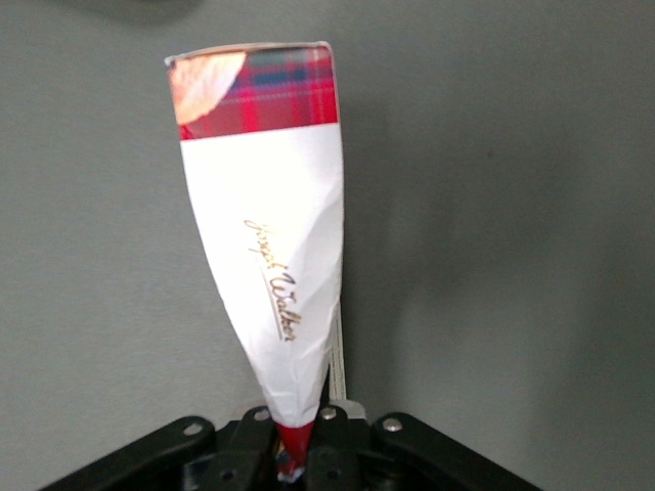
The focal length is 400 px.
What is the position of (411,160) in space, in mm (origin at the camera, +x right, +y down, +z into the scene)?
(38, -42, 185)

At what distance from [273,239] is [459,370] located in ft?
0.469

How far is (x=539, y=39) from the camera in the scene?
7.10 inches

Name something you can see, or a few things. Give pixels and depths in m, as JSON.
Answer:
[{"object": "box", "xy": [267, 265], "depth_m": 0.096}]

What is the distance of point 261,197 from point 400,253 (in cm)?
11.0

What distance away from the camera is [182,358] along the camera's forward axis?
0.195 m

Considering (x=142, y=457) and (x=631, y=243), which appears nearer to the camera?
(x=142, y=457)

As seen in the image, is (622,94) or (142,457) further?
(622,94)

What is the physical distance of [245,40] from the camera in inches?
7.05

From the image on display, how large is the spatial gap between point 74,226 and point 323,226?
0.495 feet

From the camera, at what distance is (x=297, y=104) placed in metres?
0.089

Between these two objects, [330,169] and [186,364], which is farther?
[186,364]

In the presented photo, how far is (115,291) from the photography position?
191 millimetres

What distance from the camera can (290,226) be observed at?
0.309 ft

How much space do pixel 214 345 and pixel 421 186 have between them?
0.413 feet

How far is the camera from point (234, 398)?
0.649 ft

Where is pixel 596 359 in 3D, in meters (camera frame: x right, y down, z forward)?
(0.134, 0.055, 0.198)

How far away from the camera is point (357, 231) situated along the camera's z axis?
0.188 metres
